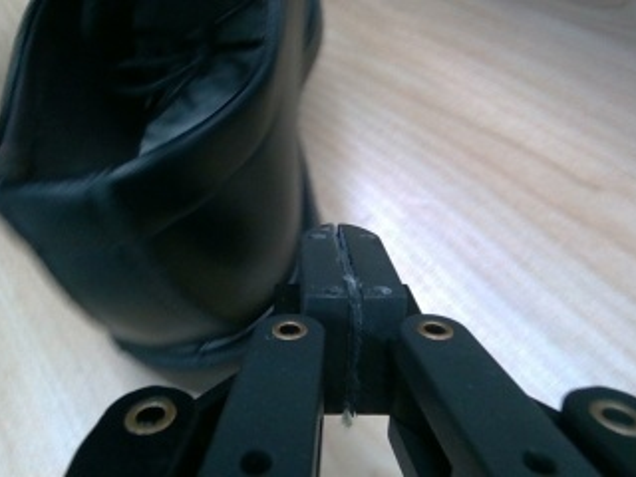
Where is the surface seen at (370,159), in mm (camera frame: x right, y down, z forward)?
(23, -34, 188)

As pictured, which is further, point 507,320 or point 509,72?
point 509,72

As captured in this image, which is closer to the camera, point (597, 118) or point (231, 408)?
point (231, 408)

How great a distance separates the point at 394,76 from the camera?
0.208m

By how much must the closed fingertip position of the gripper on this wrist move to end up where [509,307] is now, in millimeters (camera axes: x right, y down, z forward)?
(61, 17, 37)

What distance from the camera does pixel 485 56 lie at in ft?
0.668

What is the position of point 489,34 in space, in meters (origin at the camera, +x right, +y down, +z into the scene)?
(0.082, -0.098, 0.210)

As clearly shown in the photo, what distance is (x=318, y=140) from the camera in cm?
19.8

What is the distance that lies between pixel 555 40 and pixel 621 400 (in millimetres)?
193

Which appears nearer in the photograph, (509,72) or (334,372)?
(334,372)

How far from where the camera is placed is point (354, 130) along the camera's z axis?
19.7 cm

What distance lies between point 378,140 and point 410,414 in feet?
0.459

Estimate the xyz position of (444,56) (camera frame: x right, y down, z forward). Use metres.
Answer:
(0.060, -0.087, 0.208)

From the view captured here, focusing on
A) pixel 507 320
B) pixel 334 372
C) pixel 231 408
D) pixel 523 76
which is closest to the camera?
pixel 231 408

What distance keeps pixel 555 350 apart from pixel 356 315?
3.77 inches

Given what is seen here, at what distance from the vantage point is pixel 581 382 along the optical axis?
136 millimetres

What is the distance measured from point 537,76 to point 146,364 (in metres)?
0.204

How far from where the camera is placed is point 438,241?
0.542 ft

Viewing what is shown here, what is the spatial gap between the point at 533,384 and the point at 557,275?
0.129 feet

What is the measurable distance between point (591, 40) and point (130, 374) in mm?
242

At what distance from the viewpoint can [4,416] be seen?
0.163 meters

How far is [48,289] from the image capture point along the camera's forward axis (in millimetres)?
186

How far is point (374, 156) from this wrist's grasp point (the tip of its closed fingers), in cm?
8.9

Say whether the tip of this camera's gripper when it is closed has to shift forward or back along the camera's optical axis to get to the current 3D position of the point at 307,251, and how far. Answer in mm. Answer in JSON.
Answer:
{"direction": "back", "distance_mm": 17}

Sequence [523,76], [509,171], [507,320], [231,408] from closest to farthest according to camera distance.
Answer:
[231,408]
[507,320]
[509,171]
[523,76]

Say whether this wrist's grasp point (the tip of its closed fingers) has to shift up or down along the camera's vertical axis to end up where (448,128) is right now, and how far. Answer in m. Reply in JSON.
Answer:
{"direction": "up", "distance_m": 0.054}

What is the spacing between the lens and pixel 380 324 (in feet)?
0.260
